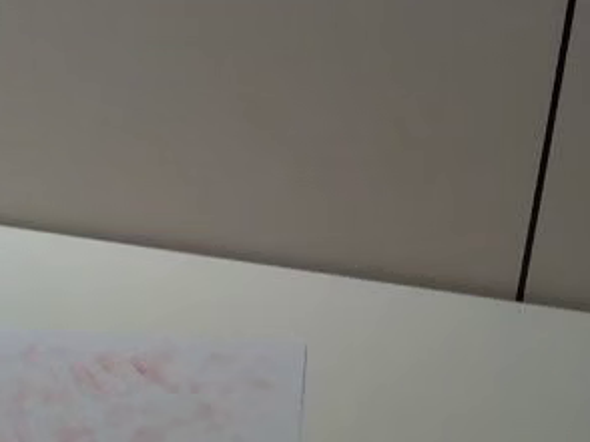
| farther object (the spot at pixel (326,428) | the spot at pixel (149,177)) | the spot at pixel (149,177) |
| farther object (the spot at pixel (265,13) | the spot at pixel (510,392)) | the spot at pixel (265,13) |
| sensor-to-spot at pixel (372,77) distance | 509 mm |
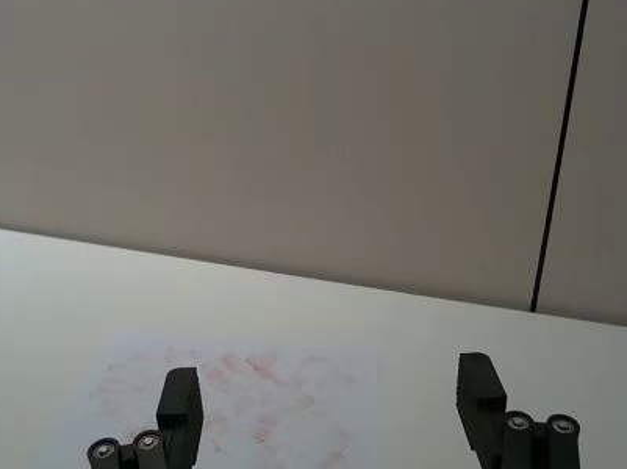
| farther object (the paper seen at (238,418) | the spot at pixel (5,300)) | the spot at pixel (5,300) |
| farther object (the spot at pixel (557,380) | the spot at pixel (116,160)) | the spot at pixel (116,160) |
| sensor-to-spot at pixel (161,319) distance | 501 mm |
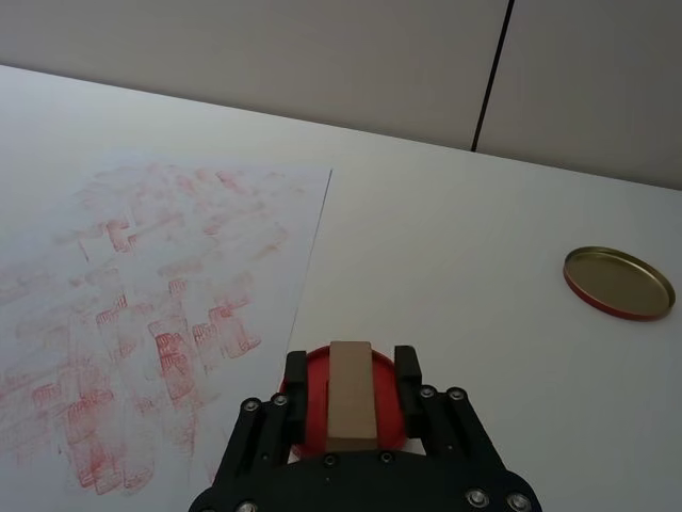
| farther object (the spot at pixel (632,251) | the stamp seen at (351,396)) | the spot at pixel (632,251) |
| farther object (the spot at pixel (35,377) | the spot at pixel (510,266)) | the spot at pixel (510,266) |
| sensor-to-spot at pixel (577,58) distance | 376 mm |
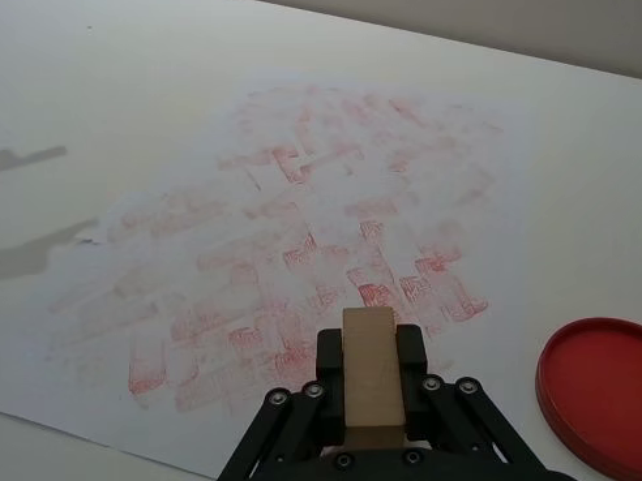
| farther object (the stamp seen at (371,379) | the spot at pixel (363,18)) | the spot at pixel (363,18) |
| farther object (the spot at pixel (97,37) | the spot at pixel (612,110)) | the spot at pixel (97,37) |
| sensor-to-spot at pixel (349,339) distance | 161 mm |
